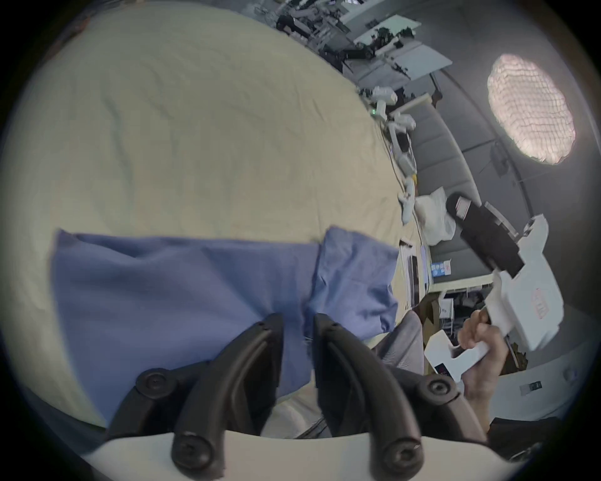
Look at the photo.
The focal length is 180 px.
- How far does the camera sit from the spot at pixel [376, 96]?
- 0.668 meters, roughly.
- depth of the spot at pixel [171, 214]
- That's 0.119 meters.
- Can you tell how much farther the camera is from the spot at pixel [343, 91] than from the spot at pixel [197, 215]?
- About 0.386 meters.
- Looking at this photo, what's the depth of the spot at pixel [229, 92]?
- It's 0.175 meters away.
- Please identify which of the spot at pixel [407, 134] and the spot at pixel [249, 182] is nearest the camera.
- The spot at pixel [249, 182] is the nearer one.
